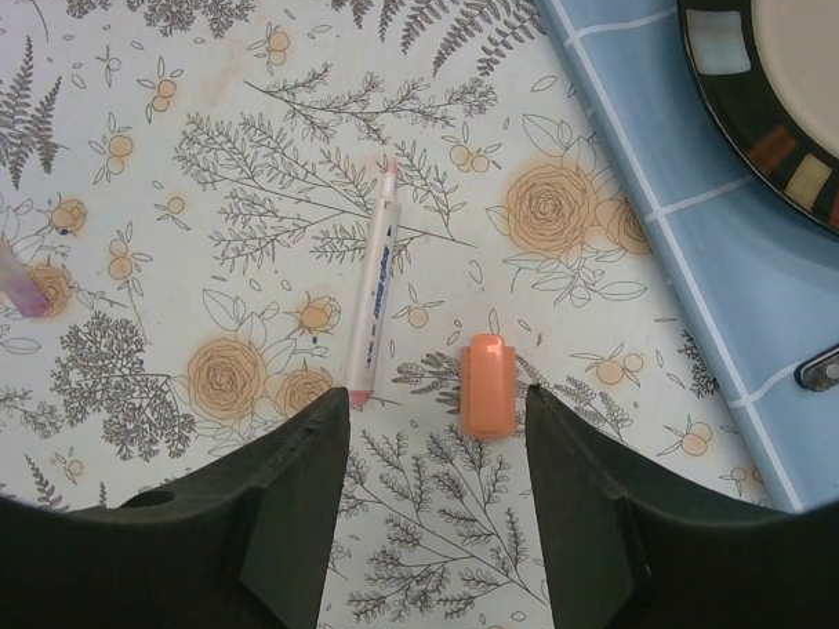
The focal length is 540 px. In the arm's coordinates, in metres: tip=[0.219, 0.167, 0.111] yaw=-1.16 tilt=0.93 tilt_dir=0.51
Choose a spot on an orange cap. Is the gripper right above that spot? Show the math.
Orange cap: at (489, 362)
Going straight down, the gripper lands at: (463, 385)
Offset right in the picture ≈ 0.012 m
Offset up in the picture ≈ 0.010 m
Picture right, in the arm's axes = (cos(yaw), sin(yaw)) = (cos(-1.16), sin(-1.16)) = (0.399, -0.917)
Picture up, in the arm's axes = (-sin(yaw), cos(yaw)) = (0.917, 0.399)
Move = offset right · picture right + offset up · picture up = 0.012 · (0.399, -0.917) + 0.010 · (0.917, 0.399) = (0.014, -0.007) m
New position = tip + move = (0.219, 0.167) + (0.014, -0.007) = (0.233, 0.160) m
Length of the move = √(0.014² + (-0.007)²) = 0.016 m
Lined up (within 0.02 m)? 0.016 < 0.02, so yes
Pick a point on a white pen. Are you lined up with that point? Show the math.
White pen: at (373, 295)
Going straight down, the gripper lands at: (463, 385)
Offset right in the picture ≈ -0.040 m
Offset up in the picture ≈ 0.039 m
Picture right, in the arm's axes = (cos(yaw), sin(yaw)) = (cos(-1.16), sin(-1.16)) = (0.399, -0.917)
Picture up, in the arm's axes = (-sin(yaw), cos(yaw)) = (0.917, 0.399)
Move = offset right · picture right + offset up · picture up = -0.040 · (0.399, -0.917) + 0.039 · (0.917, 0.399) = (0.020, 0.052) m
New position = tip + move = (0.219, 0.167) + (0.020, 0.052) = (0.239, 0.219) m
Length of the move = √(0.020² + 0.052²) = 0.056 m
Lined up (within 0.02 m)? 0.056 ≥ 0.02, so no
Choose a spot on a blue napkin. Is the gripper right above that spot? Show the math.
Blue napkin: at (770, 288)
Going straight down, the gripper lands at: (463, 385)
Offset right in the picture ≈ 0.130 m
Offset up in the picture ≈ 0.041 m
Picture right, in the arm's axes = (cos(yaw), sin(yaw)) = (cos(-1.16), sin(-1.16)) = (0.399, -0.917)
Picture up, in the arm's axes = (-sin(yaw), cos(yaw)) = (0.917, 0.399)
Move = offset right · picture right + offset up · picture up = 0.130 · (0.399, -0.917) + 0.041 · (0.917, 0.399) = (0.089, -0.103) m
New position = tip + move = (0.219, 0.167) + (0.089, -0.103) = (0.308, 0.064) m
Length of the move = √(0.089² + (-0.103)²) = 0.136 m
Lined up (within 0.02 m)? 0.136 ≥ 0.02, so no
